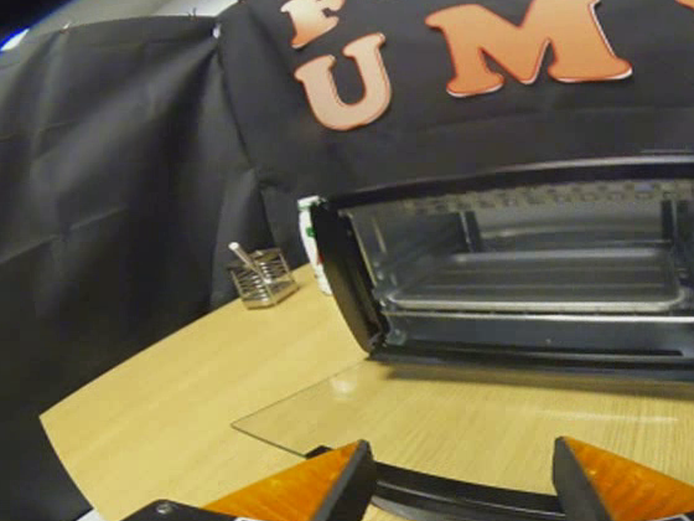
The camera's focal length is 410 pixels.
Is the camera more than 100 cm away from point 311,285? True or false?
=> False
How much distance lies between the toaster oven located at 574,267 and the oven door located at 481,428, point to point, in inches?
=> 7.4 in
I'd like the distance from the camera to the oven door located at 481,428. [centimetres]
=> 23.6 cm
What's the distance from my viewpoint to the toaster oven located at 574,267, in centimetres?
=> 31.7 cm
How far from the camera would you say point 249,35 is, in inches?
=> 40.8 in
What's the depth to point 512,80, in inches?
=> 27.6 in
